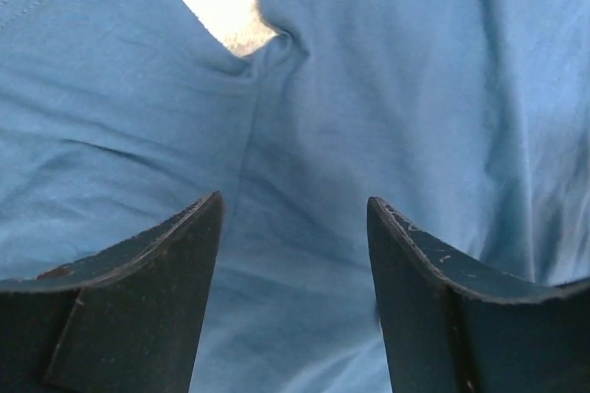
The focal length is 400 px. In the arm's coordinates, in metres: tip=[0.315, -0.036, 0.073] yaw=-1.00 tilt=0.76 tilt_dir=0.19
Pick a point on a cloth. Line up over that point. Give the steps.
Cloth: pixel (443, 74)
Spot straight below the gripper: (261, 171)
Offset right in the picture ≈ 0.102 m
Offset up in the picture ≈ 0.050 m
Picture right, in the arm's axes = (cos(yaw), sin(yaw)) = (cos(-1.00), sin(-1.00)) = (0.540, -0.841)
Picture up, in the arm's axes = (-sin(yaw), cos(yaw)) = (0.841, 0.540)
Move = offset right × picture right + offset up × picture up = 0.102 × (0.540, -0.841) + 0.050 × (0.841, 0.540) = (0.097, -0.059) m
New position = tip + move = (0.315, -0.036) + (0.097, -0.059) = (0.412, -0.095) m
Length of the move = √(0.097² + (-0.059)²) = 0.114 m
Lined up already (within 0.02 m)? 0.114 ≥ 0.02, so no
